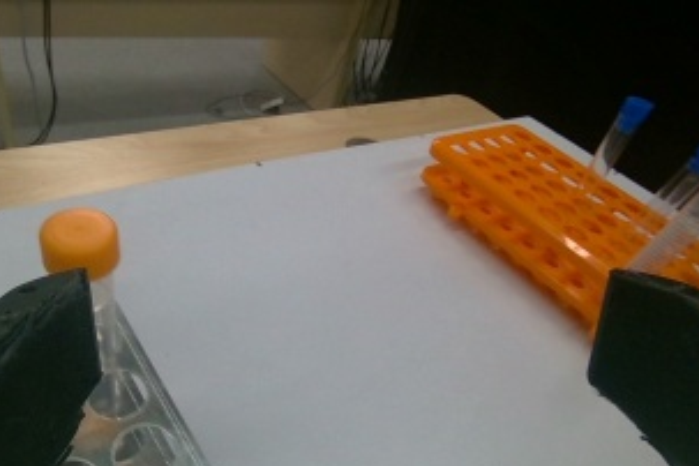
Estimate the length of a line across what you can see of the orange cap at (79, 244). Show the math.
Actual size ~ 2.0 cm
Endpoints: (40, 244), (118, 244)
Apparent size = 118 - 40 = 78 px
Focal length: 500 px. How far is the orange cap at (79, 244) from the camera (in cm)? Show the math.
Distance = focal length * actual size / apparent size = 500 * 2.0 / 78 = 12.8 cm
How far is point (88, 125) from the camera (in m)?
1.621
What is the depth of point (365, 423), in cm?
26.1
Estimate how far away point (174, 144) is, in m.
0.451
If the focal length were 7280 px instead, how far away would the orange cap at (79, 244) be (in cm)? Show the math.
Distance = focal length * actual size / apparent size = 7280 * 2.0 / 78 = 186.7 cm
